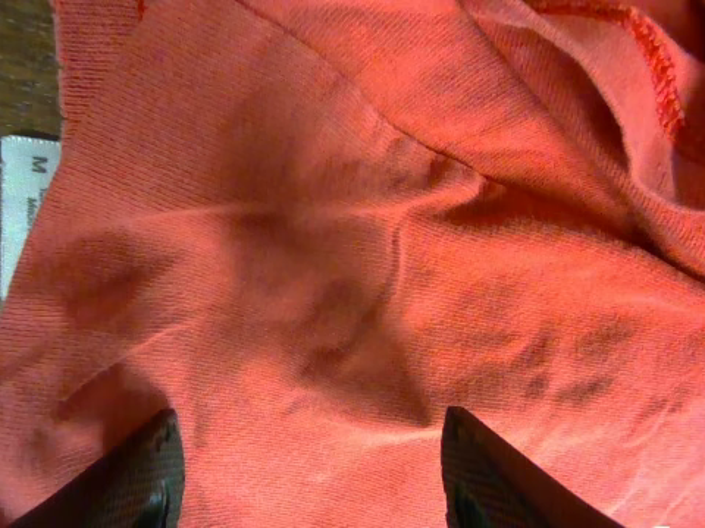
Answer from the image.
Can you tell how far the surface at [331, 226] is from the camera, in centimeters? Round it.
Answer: Roughly 10 cm.
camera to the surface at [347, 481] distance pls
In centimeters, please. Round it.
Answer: Maybe 12 cm.
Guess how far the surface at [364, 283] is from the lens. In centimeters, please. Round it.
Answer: About 11 cm from the camera.
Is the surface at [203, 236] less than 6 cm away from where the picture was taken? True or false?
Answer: false
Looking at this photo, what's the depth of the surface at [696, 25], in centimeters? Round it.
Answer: It's 11 cm away.
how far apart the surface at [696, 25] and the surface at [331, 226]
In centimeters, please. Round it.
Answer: About 9 cm, straight-line.
